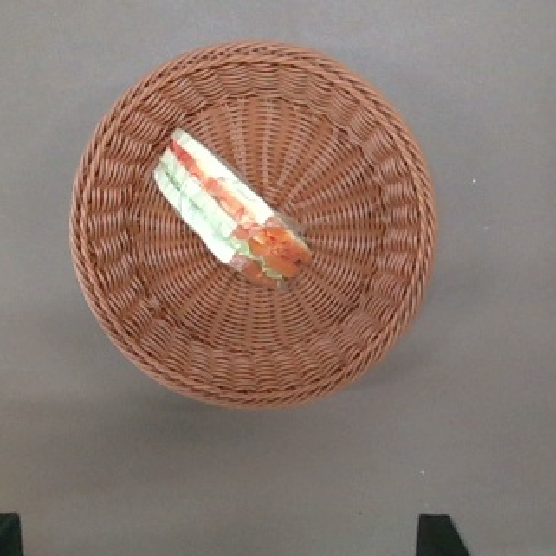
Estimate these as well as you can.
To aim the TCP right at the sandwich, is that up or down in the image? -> up
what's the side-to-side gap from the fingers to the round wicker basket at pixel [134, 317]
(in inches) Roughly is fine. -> left by 4 inches
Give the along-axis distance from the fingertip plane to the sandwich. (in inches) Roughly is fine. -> 13 inches
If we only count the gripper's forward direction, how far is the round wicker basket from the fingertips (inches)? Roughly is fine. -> 16 inches
